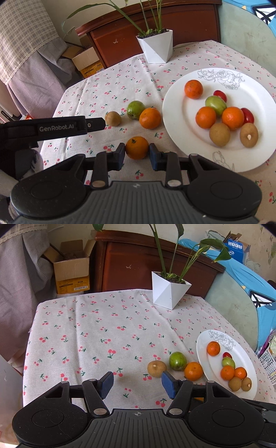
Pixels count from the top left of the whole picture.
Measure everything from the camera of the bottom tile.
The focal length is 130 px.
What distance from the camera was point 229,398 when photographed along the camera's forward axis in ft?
0.205

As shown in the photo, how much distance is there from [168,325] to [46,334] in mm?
257

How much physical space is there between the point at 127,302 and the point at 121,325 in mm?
97

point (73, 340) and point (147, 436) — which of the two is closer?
point (147, 436)

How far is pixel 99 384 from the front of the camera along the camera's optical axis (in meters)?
0.099

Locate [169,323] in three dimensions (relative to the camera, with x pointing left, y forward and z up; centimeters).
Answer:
(-7.2, 29.0, 4.5)

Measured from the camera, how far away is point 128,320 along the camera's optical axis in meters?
0.272

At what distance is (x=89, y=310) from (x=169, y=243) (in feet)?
0.886

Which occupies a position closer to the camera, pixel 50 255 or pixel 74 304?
pixel 74 304

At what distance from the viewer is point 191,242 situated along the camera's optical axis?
0.496 meters

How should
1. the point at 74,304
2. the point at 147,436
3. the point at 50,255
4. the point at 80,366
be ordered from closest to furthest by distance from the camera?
the point at 147,436 → the point at 80,366 → the point at 74,304 → the point at 50,255

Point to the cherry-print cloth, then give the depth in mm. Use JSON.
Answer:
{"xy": [103, 330], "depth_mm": 236}

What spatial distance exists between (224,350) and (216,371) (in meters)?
0.086

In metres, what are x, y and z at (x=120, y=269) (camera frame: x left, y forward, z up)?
(0.048, 0.300, 0.195)

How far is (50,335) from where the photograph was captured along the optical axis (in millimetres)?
196

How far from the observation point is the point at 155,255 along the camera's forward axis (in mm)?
289

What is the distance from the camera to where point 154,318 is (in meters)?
0.298

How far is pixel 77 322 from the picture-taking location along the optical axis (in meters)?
0.235
